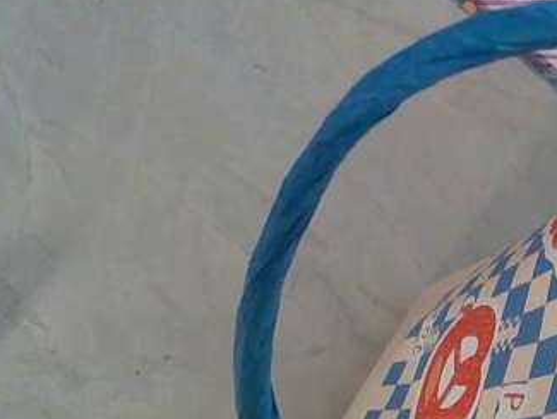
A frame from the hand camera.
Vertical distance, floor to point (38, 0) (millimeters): 0
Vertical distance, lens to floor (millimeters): 349
